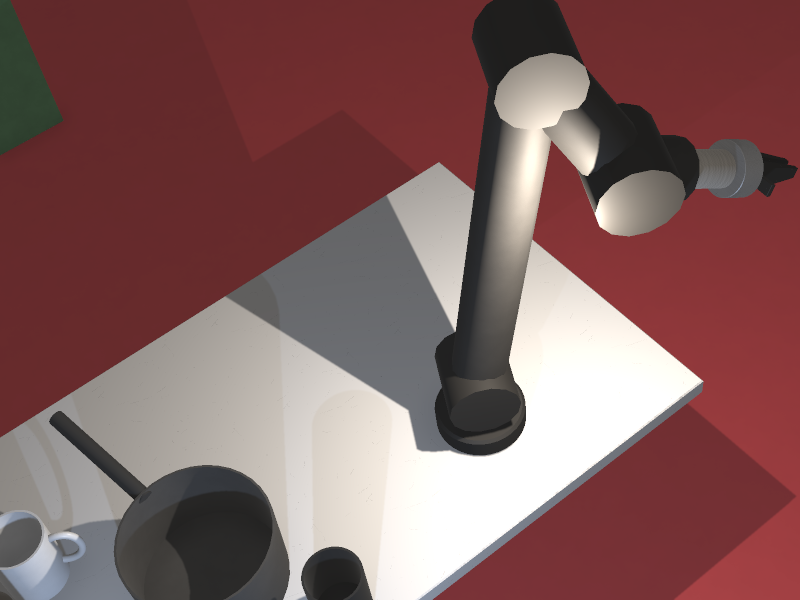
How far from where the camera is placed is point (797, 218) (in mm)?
2812

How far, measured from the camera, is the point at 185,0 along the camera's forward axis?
142.38 inches

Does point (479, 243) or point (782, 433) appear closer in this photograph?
point (479, 243)

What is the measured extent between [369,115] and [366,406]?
163.5 centimetres

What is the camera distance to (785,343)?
259.6 cm

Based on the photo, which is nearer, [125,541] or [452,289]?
[125,541]

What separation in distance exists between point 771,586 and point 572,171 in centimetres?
115.8

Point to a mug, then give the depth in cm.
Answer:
[42,564], 151.7 cm

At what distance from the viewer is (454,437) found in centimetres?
161.3

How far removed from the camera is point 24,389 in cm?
275.3

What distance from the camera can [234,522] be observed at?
5.256 feet

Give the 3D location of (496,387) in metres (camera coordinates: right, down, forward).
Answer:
(0.123, 0.111, 1.530)

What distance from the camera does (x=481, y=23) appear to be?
3.925 ft

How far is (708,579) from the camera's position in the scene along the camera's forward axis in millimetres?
2280

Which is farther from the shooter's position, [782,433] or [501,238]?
[782,433]

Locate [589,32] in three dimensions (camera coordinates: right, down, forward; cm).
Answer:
(52.2, -73.6, 331.4)

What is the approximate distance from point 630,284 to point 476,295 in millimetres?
1394

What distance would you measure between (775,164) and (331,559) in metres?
0.703
